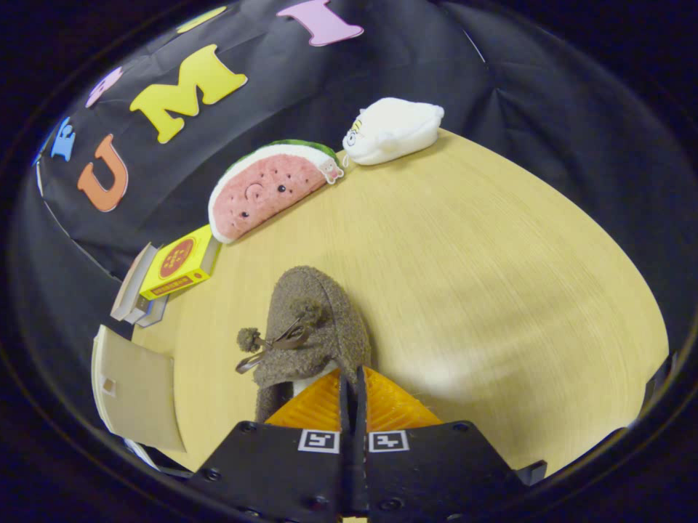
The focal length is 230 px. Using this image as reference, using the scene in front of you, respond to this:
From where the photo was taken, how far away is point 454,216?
0.26m

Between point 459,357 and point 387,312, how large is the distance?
85mm

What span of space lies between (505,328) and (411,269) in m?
0.12

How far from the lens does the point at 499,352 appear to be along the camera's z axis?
0.14 metres

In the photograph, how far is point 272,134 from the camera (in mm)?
571

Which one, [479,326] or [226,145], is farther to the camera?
[226,145]

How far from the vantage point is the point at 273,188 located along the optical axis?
399 millimetres

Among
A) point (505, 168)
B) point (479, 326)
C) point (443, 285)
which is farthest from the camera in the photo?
point (505, 168)

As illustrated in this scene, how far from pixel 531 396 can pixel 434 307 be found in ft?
0.44

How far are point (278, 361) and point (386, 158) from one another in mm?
400

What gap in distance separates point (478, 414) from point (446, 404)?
2.9cm

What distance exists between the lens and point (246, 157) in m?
0.38

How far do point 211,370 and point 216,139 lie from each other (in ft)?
2.30

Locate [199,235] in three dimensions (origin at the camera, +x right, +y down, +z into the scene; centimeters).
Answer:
(-38.6, -7.7, 51.0)

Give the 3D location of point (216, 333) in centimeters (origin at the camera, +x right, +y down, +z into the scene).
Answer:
(-21.1, 12.9, 31.0)

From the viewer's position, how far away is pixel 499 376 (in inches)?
5.20

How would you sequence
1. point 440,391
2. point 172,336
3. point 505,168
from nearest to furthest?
point 440,391 → point 505,168 → point 172,336

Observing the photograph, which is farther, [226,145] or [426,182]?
[226,145]

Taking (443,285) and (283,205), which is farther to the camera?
(283,205)

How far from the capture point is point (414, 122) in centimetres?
31.2

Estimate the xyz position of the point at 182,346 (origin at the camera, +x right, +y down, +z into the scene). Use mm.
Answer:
(-323, 185, 334)

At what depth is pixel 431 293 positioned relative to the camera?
0.21 metres

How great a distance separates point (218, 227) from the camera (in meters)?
0.43
